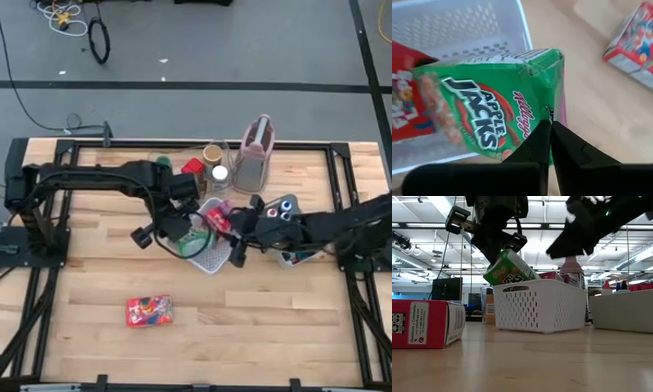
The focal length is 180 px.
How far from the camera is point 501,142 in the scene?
0.130m

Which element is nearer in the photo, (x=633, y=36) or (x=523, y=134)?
(x=523, y=134)

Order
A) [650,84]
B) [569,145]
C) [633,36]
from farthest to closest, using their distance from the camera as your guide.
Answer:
[650,84] → [633,36] → [569,145]

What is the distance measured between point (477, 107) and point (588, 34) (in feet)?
0.662

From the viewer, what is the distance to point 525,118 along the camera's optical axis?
0.116 metres

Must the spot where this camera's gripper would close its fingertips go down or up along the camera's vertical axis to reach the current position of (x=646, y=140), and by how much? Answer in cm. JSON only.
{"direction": "down", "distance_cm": 3.9}

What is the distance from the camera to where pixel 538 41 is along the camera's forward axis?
0.249 m

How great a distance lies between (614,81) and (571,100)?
68 mm

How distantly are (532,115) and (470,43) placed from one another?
17.9 cm

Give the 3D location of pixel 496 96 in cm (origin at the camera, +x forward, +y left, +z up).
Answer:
(12.1, 1.8, 0.1)

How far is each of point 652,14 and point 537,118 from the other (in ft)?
0.666

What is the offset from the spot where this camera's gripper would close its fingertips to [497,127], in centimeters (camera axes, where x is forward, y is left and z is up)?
(2.0, 3.5, -0.1)

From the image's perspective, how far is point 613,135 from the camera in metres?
0.234

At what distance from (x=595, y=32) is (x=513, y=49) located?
122 millimetres

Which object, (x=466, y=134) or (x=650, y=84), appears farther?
(x=650, y=84)

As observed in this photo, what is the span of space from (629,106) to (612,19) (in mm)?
128

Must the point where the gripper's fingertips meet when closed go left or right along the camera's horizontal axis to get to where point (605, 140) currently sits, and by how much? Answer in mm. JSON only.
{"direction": "right", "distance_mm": 96}

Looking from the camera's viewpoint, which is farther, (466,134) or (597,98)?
(597,98)

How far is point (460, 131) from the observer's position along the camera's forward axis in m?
0.142

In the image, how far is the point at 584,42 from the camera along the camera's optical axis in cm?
24.8

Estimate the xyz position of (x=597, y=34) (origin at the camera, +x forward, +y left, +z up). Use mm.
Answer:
(248, -108, 92)

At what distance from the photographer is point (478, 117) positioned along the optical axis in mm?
131

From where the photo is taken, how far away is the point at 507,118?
12.3cm

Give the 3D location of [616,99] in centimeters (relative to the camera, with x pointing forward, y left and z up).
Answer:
(23.8, -13.3, -0.3)

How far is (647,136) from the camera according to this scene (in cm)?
23.2

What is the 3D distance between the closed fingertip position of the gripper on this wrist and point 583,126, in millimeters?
145

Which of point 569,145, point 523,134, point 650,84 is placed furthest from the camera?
point 650,84
